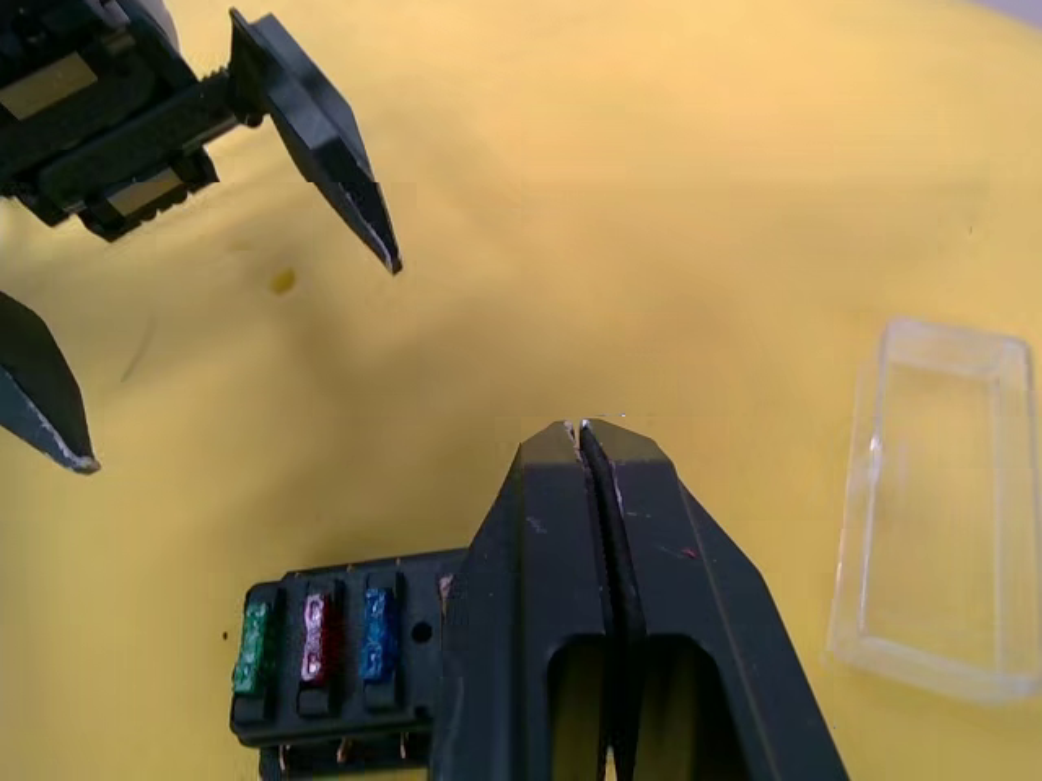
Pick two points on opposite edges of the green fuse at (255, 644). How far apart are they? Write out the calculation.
Real size ≈ 2.0 cm
Endpoints: (246, 694), (263, 603)
Apparent size = √((263 − 246)² + (694 − 603)²) = 93 px
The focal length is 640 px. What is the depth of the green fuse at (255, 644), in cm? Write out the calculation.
Depth = focal length × real size / apparent size = 640 × 2.0 / 93 = 13.8 cm
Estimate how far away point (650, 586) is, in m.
0.062
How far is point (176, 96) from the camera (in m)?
0.165
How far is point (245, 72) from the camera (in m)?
0.167
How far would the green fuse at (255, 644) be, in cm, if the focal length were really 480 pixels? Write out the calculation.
Depth = focal length × real size / apparent size = 480 × 2.0 / 93 = 10.3 cm
